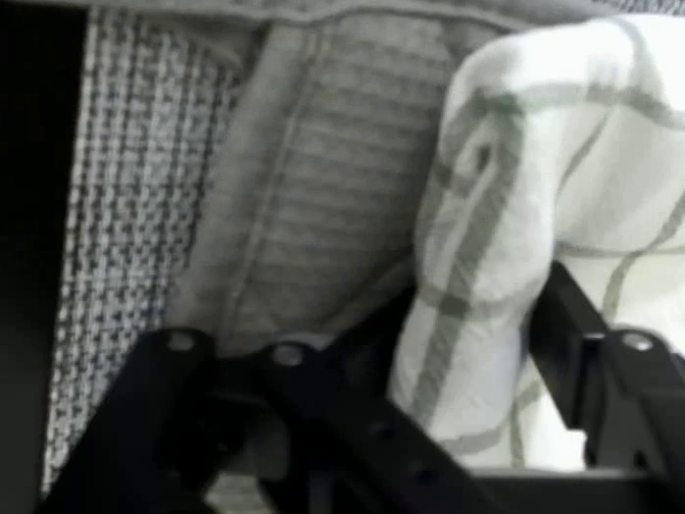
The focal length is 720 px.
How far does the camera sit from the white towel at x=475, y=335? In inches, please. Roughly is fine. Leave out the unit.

5

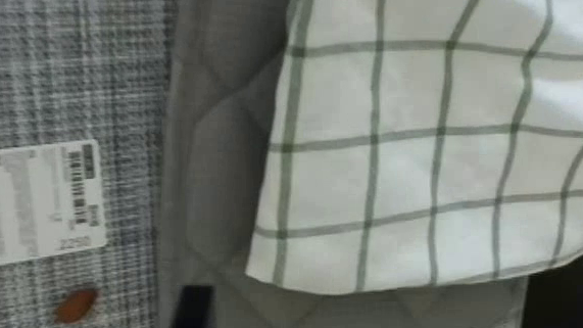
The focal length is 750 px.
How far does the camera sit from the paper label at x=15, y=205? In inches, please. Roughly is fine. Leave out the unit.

11

